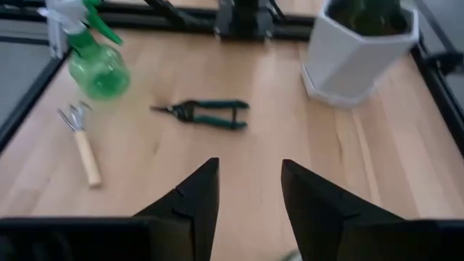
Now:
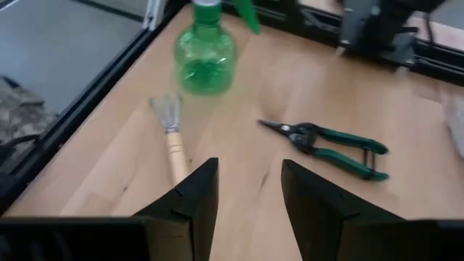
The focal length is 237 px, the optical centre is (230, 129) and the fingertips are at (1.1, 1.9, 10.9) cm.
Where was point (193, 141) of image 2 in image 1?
[100, 134]
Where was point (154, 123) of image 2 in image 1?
[66, 129]
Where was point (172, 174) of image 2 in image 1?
[82, 163]
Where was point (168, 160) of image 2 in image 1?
[79, 153]
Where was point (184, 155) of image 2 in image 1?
[89, 146]
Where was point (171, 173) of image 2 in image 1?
[82, 161]
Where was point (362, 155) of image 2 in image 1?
[232, 113]
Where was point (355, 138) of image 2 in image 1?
[223, 102]
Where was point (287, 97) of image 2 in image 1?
[175, 83]
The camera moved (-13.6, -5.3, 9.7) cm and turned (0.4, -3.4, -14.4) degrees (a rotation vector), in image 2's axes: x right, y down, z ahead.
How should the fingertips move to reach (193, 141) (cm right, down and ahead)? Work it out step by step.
In image 1: (100, 134)
Lens distortion: small
Corrected for the turn = (100, 134) rotated by (-0.4, 3.4, 14.4) degrees = (120, 106)
Parallax in x = 120 - 193 = -73 px
Pixels from centre = 120 - 230 = -110 px
Depth = (focal length * move right - pixels from centre * move ahead) / parallax = (237 * (-13.6) - (-110) * 9.7) / (-73) = (-3223.2 - (-1067)) / (-73) = -2156.2 / (-73) = 29.5 cm
Right of the camera = (x - centre x) * depth / focal length = (193 - 230) * 29.5 / 237 = -4.6 cm
Down from the camera = (y - centre y) * depth / focal length = (141 - 129) * 29.5 / 237 = 1.5 cm
Offset = (right, down, depth) - fingertips = (-4.6, 1.5, 29.5) - (1.1, 1.9, 10.9) = (-5.7, -0.4, 18.6) cm
Is that point where the fingertips would close? no
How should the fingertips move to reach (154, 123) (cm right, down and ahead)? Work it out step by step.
In image 1: (66, 129)
Lens distortion: small
Corrected for the turn = (66, 129) rotated by (-0.4, 3.4, 14.4) degrees = (91, 93)
Parallax in x = 91 - 154 = -63 px
Pixels from centre = 91 - 230 = -139 px
Depth = (focal length * move right - pixels from centre * move ahead) / parallax = (237 * (-13.6) - (-139) * 9.7) / (-63) = (-3223.2 - (-1348.3)) / (-63) = -1874.9 / (-63) = 29.8 cm
Right of the camera = (x - centre x) * depth / focal length = (154 - 230) * 29.8 / 237 = -9.6 cm
Down from the camera = (y - centre y) * depth / focal length = (123 - 129) * 29.8 / 237 = -0.8 cm
Offset = (right, down, depth) - fingertips = (-9.6, -0.8, 29.8) - (1.1, 1.9, 10.9) = (-10.7, -2.7, 18.9) cm
Is that point where the fingertips would close? no
